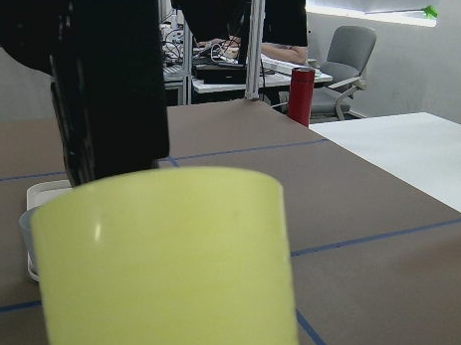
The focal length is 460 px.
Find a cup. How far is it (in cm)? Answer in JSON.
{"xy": [166, 272], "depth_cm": 12.1}
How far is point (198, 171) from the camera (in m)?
0.127
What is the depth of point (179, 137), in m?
1.143
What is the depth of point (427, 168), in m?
1.206
